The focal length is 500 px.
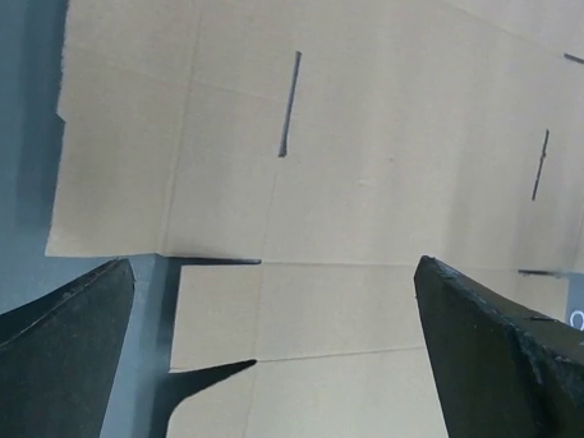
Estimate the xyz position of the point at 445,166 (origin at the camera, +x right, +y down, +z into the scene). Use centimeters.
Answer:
(10.9, -3.8, 36.1)

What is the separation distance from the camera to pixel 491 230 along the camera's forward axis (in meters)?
0.40

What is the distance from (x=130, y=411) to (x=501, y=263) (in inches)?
12.18

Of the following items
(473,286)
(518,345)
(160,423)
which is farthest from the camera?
(160,423)

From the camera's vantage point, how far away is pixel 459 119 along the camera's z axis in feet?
1.18

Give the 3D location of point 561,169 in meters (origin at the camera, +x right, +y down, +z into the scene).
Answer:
(0.235, -0.044, 0.444)

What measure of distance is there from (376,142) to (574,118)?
0.23 metres

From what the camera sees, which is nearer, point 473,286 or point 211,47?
point 473,286

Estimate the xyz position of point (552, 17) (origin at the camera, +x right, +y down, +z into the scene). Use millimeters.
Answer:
(206, -160, 397)

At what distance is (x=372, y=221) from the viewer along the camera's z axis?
13.06 inches

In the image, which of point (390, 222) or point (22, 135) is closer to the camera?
point (22, 135)

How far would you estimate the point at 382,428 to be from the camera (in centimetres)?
37.5

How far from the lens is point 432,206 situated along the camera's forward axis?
361 mm

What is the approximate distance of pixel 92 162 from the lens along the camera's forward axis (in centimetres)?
22.8

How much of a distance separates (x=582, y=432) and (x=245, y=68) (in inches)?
9.00

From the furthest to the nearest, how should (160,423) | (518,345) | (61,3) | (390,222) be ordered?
(390,222) → (160,423) → (61,3) → (518,345)

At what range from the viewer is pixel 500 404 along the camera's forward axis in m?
0.10

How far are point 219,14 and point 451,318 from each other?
0.19 meters

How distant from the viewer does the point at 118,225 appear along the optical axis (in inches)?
9.45

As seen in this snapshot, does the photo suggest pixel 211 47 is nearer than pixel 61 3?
No

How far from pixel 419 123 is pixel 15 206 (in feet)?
0.82

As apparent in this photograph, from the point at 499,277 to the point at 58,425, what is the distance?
389 millimetres

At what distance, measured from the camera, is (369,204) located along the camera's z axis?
1.075 feet
